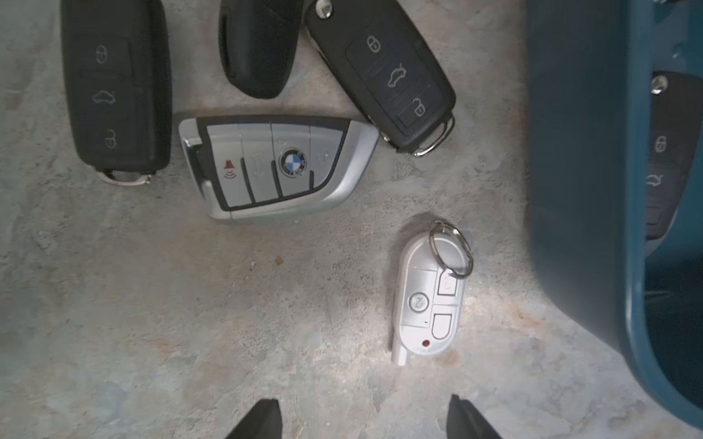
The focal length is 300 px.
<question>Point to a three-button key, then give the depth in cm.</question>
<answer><115, 77>, 11.5 centimeters</answer>
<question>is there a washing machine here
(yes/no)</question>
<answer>no</answer>
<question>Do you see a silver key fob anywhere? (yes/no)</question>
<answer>yes</answer>
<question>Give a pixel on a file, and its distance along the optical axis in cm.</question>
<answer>I can't tell, because I don't see any file.</answer>
